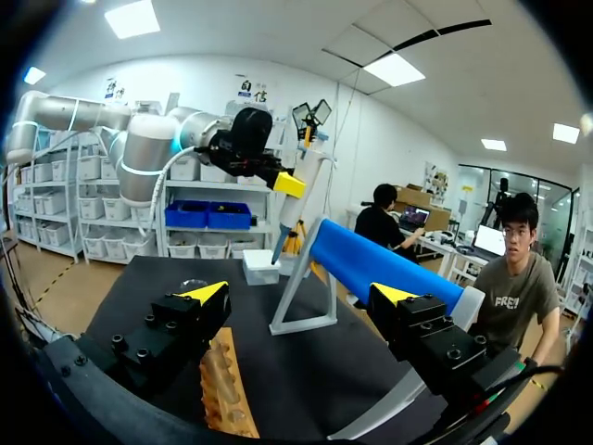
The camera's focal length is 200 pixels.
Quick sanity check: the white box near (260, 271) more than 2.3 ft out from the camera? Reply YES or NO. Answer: NO
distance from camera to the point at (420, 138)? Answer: 10.7 ft
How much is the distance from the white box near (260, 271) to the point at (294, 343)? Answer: 0.8 ft
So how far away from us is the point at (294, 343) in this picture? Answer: 1.2 ft
